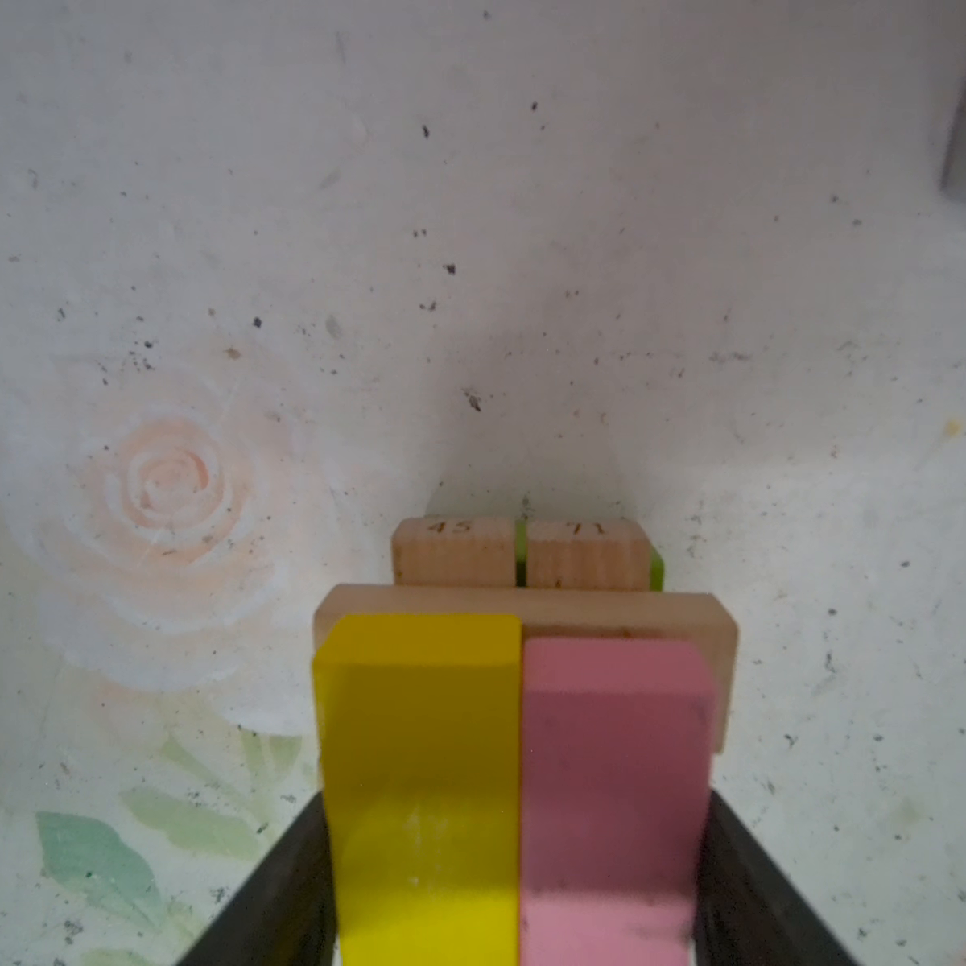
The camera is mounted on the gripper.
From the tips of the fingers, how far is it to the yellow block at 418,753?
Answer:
~1.0 inches
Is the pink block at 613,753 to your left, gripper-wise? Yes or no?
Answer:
No
